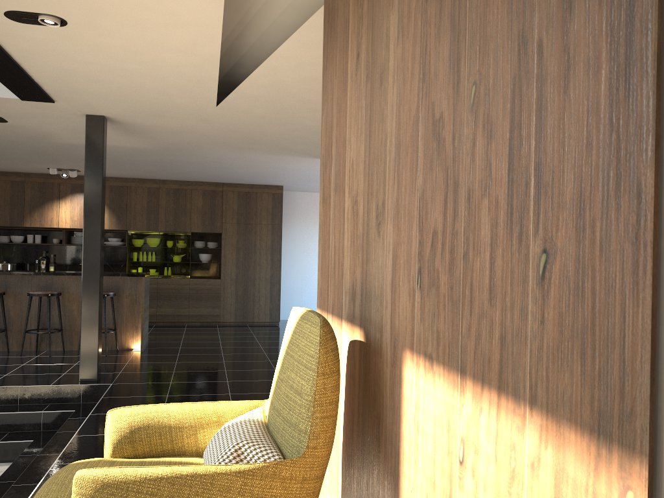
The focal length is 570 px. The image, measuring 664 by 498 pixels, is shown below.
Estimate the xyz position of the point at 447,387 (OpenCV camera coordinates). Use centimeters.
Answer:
(29, 32, 143)

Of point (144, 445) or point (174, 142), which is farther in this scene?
point (174, 142)

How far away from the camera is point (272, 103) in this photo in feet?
17.1

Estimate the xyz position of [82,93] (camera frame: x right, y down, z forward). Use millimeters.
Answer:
(-2196, -1433, 5051)

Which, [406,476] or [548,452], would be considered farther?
[406,476]

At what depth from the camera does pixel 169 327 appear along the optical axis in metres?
10.3

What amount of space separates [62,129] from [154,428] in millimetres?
5306

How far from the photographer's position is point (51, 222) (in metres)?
10.2

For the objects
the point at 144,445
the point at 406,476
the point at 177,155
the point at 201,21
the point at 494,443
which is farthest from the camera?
the point at 177,155

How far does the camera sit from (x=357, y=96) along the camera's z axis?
7.73ft

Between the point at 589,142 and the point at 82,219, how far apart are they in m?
10.6

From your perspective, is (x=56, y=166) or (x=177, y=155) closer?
(x=177, y=155)

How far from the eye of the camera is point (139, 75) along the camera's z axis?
14.8ft

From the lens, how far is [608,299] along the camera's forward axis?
87cm

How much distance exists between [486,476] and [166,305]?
1005 cm

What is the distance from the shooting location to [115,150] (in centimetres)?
775

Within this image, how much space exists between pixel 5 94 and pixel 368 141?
4.49 meters

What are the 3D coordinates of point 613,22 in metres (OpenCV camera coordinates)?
(0.43, -0.36, 0.87)

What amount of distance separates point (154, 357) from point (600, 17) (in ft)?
23.2

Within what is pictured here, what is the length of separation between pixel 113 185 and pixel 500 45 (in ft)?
33.7

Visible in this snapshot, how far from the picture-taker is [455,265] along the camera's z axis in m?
1.40

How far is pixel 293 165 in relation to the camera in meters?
8.64

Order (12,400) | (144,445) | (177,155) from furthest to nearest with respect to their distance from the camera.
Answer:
(177,155)
(12,400)
(144,445)
